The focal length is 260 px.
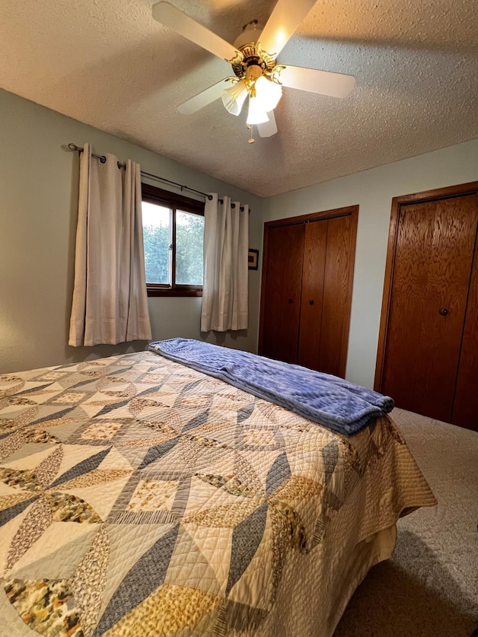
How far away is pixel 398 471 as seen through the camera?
1049 mm

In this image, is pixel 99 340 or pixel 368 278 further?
pixel 368 278

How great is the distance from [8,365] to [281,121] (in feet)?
9.02

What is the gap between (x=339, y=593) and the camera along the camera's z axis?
0.85 metres

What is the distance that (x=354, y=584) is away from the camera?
94cm

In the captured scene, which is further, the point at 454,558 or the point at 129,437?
the point at 454,558

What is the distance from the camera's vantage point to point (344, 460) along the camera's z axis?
0.81 m

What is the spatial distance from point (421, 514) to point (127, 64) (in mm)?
3024

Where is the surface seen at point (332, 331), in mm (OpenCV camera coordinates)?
(1097, 151, 3104)

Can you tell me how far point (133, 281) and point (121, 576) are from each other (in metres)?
2.35

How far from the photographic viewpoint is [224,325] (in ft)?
10.8

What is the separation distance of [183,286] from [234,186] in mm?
1444

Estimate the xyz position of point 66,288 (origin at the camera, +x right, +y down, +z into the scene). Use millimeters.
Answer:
(-1436, -248, 2192)

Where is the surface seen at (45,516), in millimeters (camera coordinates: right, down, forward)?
(-379, 387, 517)

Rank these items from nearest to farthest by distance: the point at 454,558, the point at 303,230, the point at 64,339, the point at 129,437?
the point at 129,437 → the point at 454,558 → the point at 64,339 → the point at 303,230

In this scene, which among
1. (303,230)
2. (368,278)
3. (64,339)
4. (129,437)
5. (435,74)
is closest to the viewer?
(129,437)

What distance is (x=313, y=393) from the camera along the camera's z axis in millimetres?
1122

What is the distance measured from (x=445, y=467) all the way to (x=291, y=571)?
179cm

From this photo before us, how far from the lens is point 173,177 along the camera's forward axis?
2743 mm

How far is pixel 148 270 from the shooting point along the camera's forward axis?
8.95 ft

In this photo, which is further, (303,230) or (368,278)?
(303,230)

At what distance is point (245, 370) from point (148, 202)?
2.14 m

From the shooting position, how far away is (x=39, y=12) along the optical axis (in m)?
1.26
